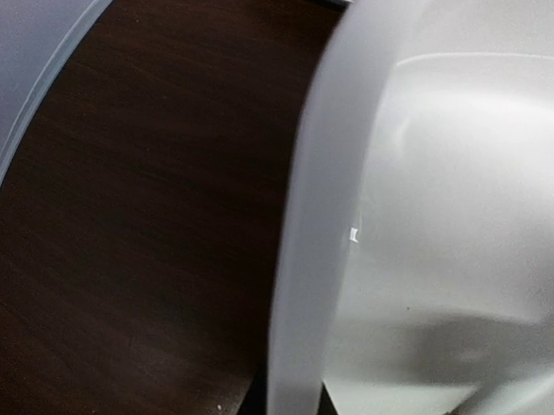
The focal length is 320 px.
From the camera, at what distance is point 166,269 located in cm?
17.7

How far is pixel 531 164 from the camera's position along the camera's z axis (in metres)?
0.159

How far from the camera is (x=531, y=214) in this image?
6.36 inches

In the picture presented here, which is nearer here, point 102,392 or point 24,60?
point 102,392

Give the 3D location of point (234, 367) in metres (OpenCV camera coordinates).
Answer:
(-0.025, 0.093, 0.168)

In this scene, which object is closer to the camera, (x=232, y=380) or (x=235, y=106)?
(x=232, y=380)

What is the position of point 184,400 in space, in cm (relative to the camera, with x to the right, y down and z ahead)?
(-5.6, 11.4, 16.1)

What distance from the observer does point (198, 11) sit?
220 millimetres

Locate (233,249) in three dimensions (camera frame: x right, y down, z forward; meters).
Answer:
(-0.025, 0.024, 0.183)

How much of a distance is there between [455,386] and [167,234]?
0.209 metres

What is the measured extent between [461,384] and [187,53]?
0.989 ft

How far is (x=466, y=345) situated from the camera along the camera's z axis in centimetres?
16.3

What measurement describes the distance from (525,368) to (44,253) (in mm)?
349

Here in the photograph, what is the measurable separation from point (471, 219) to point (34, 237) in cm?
27.5

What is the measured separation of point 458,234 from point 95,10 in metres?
0.329

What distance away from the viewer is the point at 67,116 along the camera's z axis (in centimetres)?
19.1

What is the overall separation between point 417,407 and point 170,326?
6.41 inches

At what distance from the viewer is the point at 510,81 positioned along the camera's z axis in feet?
0.496

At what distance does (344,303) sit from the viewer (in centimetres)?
15.7

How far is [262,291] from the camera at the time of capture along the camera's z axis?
0.589ft

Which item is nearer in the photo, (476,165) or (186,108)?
(476,165)
